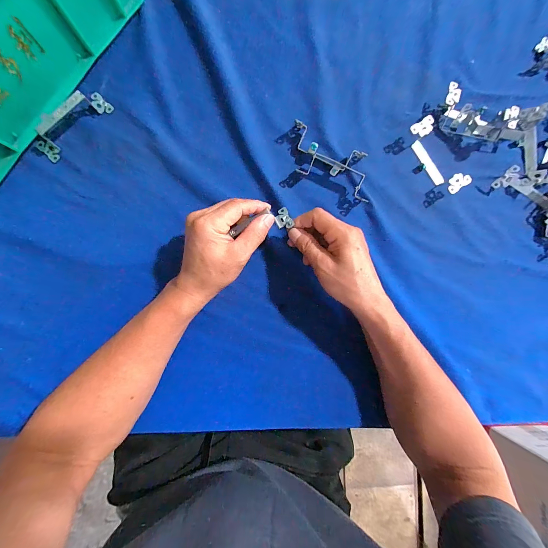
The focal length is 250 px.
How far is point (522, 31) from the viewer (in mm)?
364

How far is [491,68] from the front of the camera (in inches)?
14.27

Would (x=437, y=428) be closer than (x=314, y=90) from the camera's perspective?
Yes

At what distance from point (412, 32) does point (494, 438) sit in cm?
117.7

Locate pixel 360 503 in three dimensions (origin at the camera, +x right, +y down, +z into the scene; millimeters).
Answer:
(316, 833, 947)

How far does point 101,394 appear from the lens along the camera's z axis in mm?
262

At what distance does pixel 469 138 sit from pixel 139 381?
536mm

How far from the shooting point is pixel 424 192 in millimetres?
361

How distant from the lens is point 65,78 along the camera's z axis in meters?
0.320

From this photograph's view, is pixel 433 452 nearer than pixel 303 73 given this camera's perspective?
Yes

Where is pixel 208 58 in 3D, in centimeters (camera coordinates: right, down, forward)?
(-8.9, -29.3, 33.9)

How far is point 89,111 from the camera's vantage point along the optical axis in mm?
331

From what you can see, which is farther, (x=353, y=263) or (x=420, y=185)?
(x=420, y=185)

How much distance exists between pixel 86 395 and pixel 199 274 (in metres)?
0.163

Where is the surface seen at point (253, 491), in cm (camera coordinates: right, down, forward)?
(-2.3, 24.0, 28.8)

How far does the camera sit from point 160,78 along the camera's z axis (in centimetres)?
34.2

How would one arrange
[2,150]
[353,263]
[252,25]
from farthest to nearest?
1. [252,25]
2. [2,150]
3. [353,263]

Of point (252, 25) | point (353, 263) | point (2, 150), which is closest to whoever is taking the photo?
point (353, 263)

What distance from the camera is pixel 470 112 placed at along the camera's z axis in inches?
13.70

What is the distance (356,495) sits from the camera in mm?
913

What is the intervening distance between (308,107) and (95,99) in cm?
28.4

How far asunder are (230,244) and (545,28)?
567 millimetres

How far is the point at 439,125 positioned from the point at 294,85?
217mm
